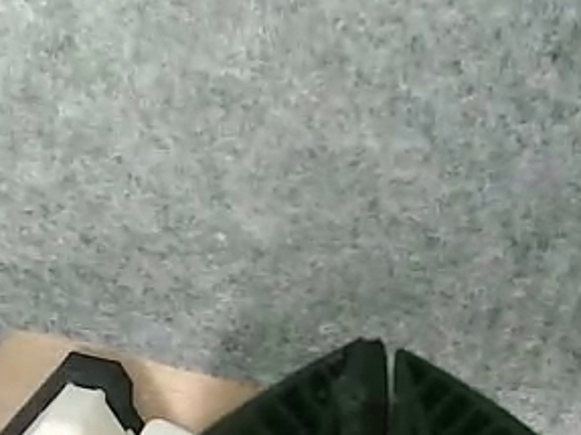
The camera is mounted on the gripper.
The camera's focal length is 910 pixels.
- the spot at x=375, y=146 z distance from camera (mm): 198
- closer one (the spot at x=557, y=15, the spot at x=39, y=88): spot at x=557, y=15
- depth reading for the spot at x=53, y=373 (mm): 257
